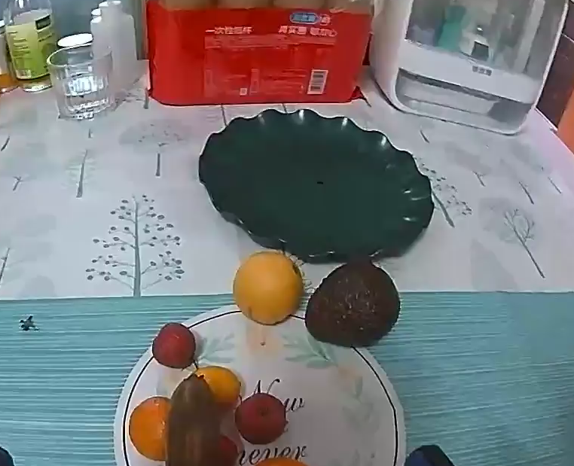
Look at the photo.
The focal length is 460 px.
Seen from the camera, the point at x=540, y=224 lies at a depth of 52.4cm.
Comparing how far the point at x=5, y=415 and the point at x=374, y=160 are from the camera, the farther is the point at x=374, y=160.
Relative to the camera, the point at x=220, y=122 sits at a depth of 57.0cm.
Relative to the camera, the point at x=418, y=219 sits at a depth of 44.8cm.
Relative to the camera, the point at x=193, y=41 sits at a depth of 51.7cm.
